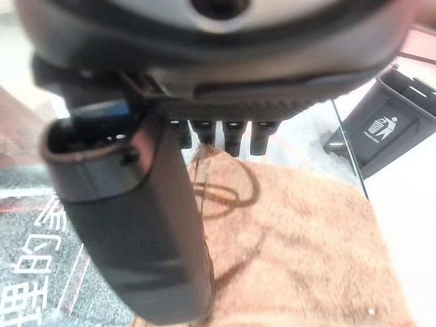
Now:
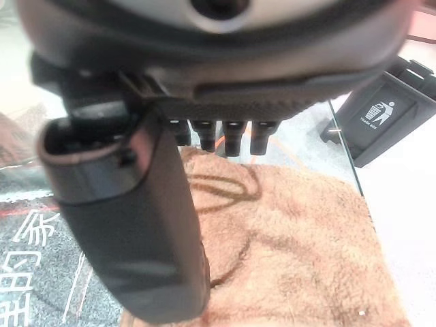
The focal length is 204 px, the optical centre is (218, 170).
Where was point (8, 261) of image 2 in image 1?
[28, 244]
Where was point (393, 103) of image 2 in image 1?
[396, 119]
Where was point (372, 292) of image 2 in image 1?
[381, 293]
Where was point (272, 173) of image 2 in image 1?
[283, 174]
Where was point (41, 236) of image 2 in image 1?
[62, 221]
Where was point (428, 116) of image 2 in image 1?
[430, 132]
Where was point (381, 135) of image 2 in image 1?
[384, 149]
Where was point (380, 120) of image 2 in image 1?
[383, 135]
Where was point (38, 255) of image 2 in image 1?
[58, 240]
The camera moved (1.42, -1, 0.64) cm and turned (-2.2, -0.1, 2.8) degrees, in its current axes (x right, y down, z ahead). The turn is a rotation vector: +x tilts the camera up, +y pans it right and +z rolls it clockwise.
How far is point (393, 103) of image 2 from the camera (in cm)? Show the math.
In image 1: (396, 119)
Lens distortion: small
Corrected for the turn = (396, 119) rotated by (2.2, 0.1, -2.8) degrees = (396, 102)
Disparity in x = 396 - 393 = 3 px, too small to triangulate
Estimated depth ~ 73.9 cm
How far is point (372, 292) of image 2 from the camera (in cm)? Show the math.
In image 1: (381, 293)
Lens distortion: small
Corrected for the turn = (381, 293) rotated by (2.2, 0.1, -2.8) degrees = (384, 275)
Disparity in y = 275 - 292 = -17 px
Pixels from centre = 275 - 170 = 105 px
Depth = (focal length * move down - pixels from centre * move ahead) / disparity = (204 * (-1) - 105 * 0.64) / (-17) = (-204 - 67.2) / (-17) = -271.2 / (-17) = 16.0 cm
